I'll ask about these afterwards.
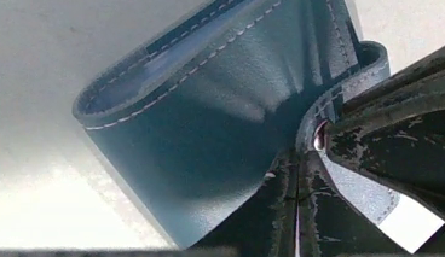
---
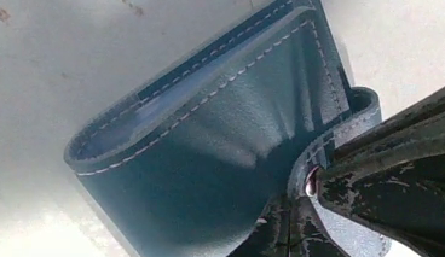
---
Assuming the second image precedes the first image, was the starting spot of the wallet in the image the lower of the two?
yes
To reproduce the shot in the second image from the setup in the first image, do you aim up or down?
up
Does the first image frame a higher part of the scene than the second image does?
no
